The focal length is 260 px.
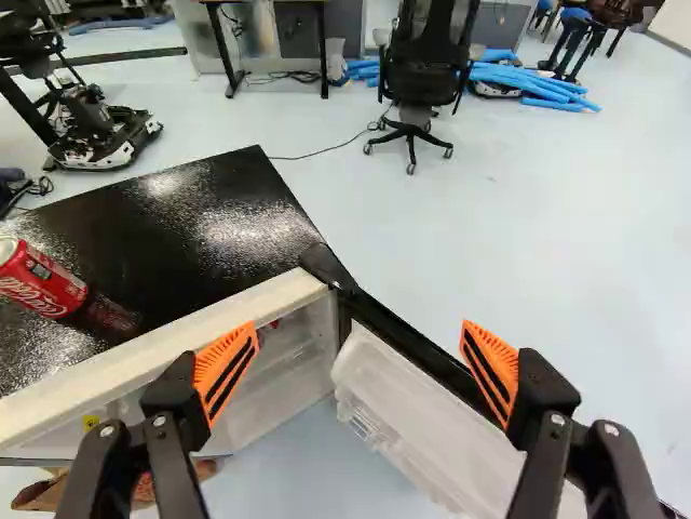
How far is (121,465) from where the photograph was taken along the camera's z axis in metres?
0.099

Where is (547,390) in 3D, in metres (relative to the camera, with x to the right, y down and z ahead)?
(0.090, 0.057, 0.121)

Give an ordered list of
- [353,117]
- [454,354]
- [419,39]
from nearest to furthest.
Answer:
[454,354] → [419,39] → [353,117]

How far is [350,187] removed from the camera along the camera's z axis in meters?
1.740

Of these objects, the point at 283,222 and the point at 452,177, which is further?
the point at 452,177

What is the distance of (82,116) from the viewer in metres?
1.572

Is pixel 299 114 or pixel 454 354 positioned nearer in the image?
pixel 454 354

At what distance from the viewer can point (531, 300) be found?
130.6cm

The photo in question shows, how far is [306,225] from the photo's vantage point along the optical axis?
42.7 centimetres

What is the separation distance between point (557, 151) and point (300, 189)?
207.3 cm

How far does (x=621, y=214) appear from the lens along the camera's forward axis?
5.536ft

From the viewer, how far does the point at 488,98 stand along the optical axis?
2.576 metres

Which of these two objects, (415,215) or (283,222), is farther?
(415,215)

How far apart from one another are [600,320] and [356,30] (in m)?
3.133

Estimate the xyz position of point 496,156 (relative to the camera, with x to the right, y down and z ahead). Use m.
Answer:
(1.087, -0.892, 2.002)

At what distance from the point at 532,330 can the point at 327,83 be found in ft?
8.665

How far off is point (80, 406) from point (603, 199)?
8.495ft

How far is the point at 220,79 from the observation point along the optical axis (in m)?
2.572

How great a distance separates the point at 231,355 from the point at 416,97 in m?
1.902

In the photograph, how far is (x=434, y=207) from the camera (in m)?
1.661

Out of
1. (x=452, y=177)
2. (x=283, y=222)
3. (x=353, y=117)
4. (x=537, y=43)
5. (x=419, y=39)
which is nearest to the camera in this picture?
(x=283, y=222)

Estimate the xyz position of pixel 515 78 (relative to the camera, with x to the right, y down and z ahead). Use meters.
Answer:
(1.555, -1.882, 2.485)

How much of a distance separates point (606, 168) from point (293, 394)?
270.8 cm
